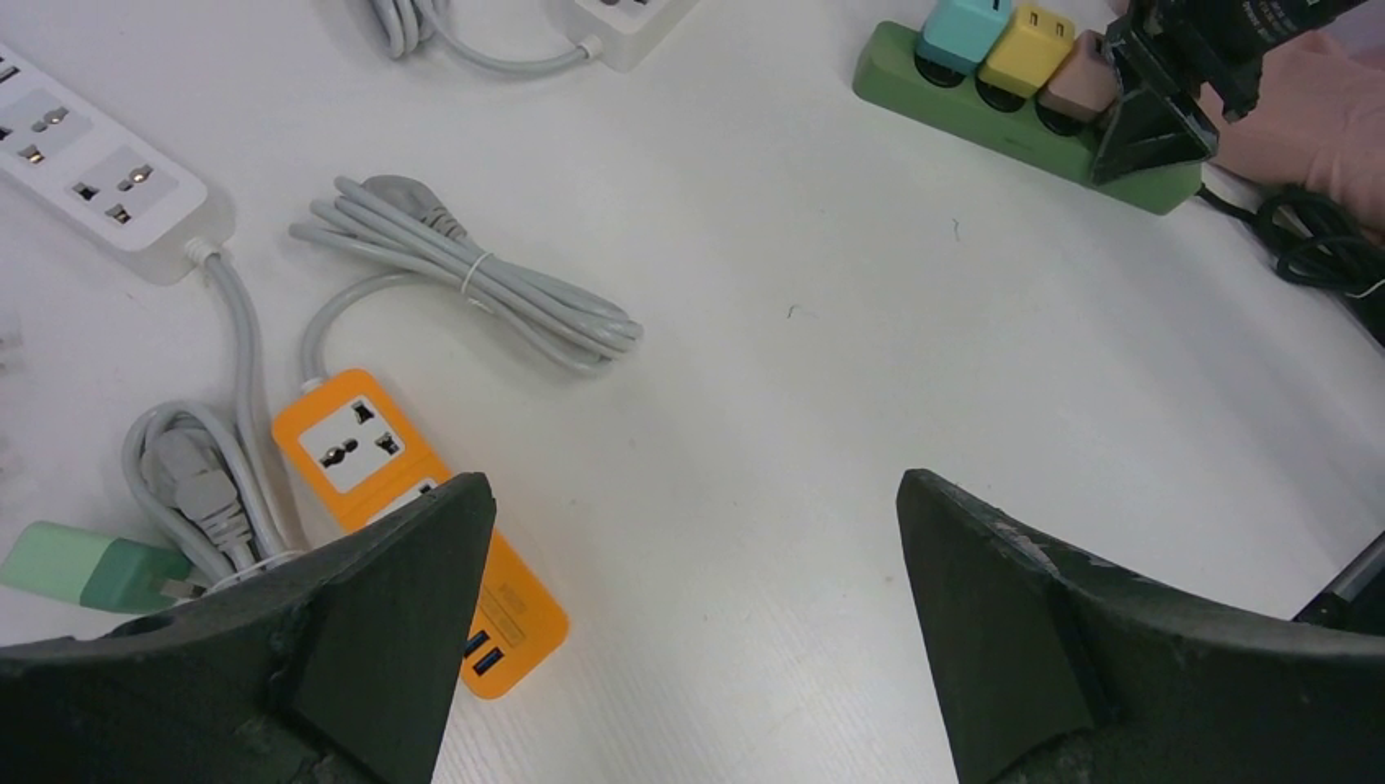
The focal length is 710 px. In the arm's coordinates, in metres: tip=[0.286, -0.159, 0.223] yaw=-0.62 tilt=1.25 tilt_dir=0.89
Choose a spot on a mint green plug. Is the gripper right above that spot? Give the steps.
Mint green plug: pixel (82, 564)
Going straight down, the gripper lands at: (623, 586)
Offset right in the image: about -0.210 m
Offset up in the image: about 0.000 m
Image right, in the arm's axes = (cos(yaw), sin(yaw)) = (cos(-0.62), sin(-0.62)) = (0.814, -0.581)
Image up, in the arm's axes = (-sin(yaw), cos(yaw)) = (0.581, 0.814)
Move = offset right * image right + offset up * image up = -0.210 * (0.814, -0.581) + 0.000 * (0.581, 0.814) = (-0.171, 0.122) m
New position = tip + move = (0.286, -0.159) + (-0.171, 0.122) = (0.115, -0.037) m
Distance to move = sqrt((-0.171)^2 + 0.122^2) = 0.210 m
Lined up (within 0.02 m)? 0.210 >= 0.02, so no
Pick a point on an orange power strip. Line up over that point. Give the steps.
Orange power strip: pixel (351, 449)
Going straight down, the gripper lands at: (623, 586)
Offset right in the image: about -0.125 m
Offset up in the image: about 0.053 m
Image right, in the arm's axes = (cos(yaw), sin(yaw)) = (cos(-0.62), sin(-0.62)) = (0.814, -0.581)
Image up, in the arm's axes = (-sin(yaw), cos(yaw)) = (0.581, 0.814)
Move = offset right * image right + offset up * image up = -0.125 * (0.814, -0.581) + 0.053 * (0.581, 0.814) = (-0.071, 0.116) m
New position = tip + move = (0.286, -0.159) + (-0.071, 0.116) = (0.215, -0.043) m
Distance to move = sqrt((-0.071)^2 + 0.116^2) = 0.136 m
Already lined up (within 0.02 m)? 0.136 >= 0.02, so no
